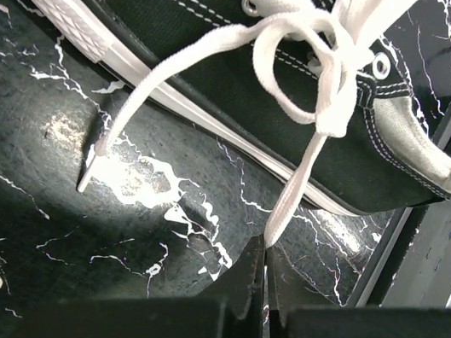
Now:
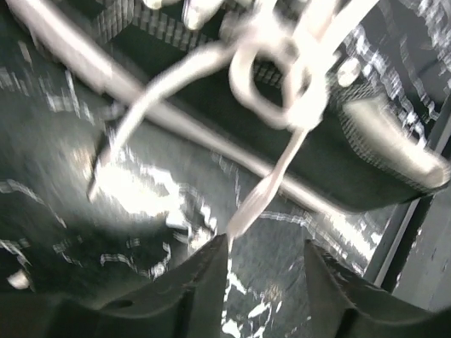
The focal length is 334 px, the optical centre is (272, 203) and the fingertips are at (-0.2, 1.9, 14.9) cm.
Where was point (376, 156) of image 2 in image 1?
[396, 156]
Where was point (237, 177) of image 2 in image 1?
[242, 171]
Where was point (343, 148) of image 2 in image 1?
[361, 146]
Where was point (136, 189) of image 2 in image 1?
[133, 178]
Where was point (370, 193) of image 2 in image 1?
[382, 194]
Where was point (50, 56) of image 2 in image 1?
[33, 8]
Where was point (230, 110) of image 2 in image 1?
[245, 100]
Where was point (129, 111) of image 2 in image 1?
[130, 93]
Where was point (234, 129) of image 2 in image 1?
[246, 120]
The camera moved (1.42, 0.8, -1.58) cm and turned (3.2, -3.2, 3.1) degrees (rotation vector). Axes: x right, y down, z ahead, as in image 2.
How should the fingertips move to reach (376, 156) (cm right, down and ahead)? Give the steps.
In image 1: (396, 156)
Lens distortion: small
Corrected for the turn = (396, 156) rotated by (-3.2, 3.2, -3.1) degrees = (414, 167)
Parallax in x = 414 - 376 = 38 px
Pixels from centre = 414 - 272 = 142 px
Depth = (focal length * move right - pixels from centre * move ahead) / parallax = (334 * 1.42 - 142 * (-1.58)) / 38 = (474.28 - (-224.36)) / 38 = 698.64 / 38 = 18.4 cm
Right of the camera = (x - centre x) * depth / focal length = (376 - 272) * 18.4 / 334 = 5.7 cm
Down from the camera = (y - centre y) * depth / focal length = (156 - 203) * 18.4 / 334 = -2.6 cm
From the fingertips = (right, down, depth) - fingertips = (5.7, -2.6, 18.4) - (-0.2, 1.9, 14.9) = (5.9, -4.5, 3.5) cm
If I closed now, would that point be between the fingertips? no
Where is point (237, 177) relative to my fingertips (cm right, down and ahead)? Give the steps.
In image 1: (242, 171)
Lens distortion: small
Corrected for the turn = (242, 171) rotated by (-3.2, 3.2, -3.1) degrees = (260, 191)
Parallax in x = 260 - 237 = 23 px
Pixels from centre = 260 - 272 = -12 px
Depth = (focal length * move right - pixels from centre * move ahead) / parallax = (334 * 1.42 - (-12) * (-1.58)) / 23 = (474.28 - 18.96) / 23 = 455.32 / 23 = 19.8 cm
Right of the camera = (x - centre x) * depth / focal length = (237 - 272) * 19.8 / 334 = -2.1 cm
Down from the camera = (y - centre y) * depth / focal length = (177 - 203) * 19.8 / 334 = -1.5 cm
From the fingertips = (right, down, depth) - fingertips = (-2.1, -1.5, 19.8) - (-0.2, 1.9, 14.9) = (-1.9, -3.4, 4.9) cm
If I closed now, would that point be between the fingertips? no
